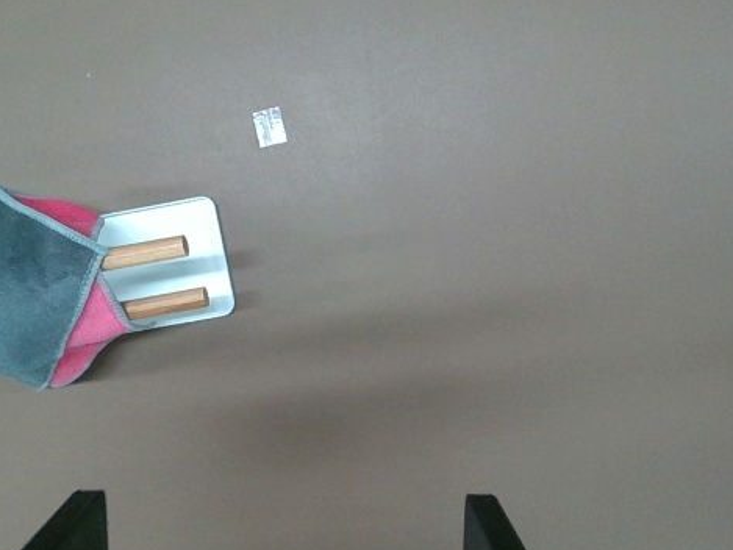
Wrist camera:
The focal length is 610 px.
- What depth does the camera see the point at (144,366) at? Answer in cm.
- 53.4 cm
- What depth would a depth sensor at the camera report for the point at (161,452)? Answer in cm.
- 54.2 cm
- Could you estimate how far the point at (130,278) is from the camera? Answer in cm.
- 51.5 cm
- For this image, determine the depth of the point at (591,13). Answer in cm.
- 52.3 cm
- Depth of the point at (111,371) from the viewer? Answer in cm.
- 53.3 cm
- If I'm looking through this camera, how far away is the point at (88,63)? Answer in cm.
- 50.4 cm
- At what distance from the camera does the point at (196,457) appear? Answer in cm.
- 54.5 cm
